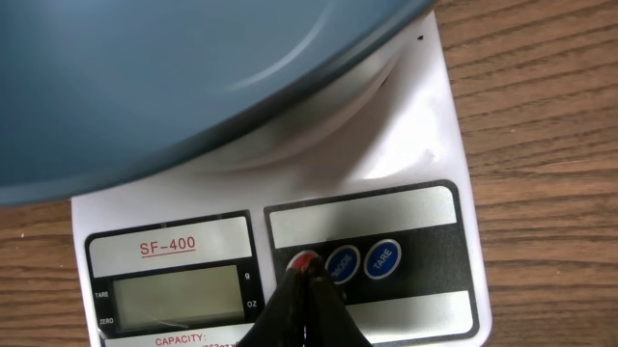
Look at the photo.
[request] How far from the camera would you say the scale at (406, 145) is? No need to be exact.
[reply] 11 cm.
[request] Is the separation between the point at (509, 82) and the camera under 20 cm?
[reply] yep
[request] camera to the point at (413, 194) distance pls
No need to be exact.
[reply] Around 11 cm.
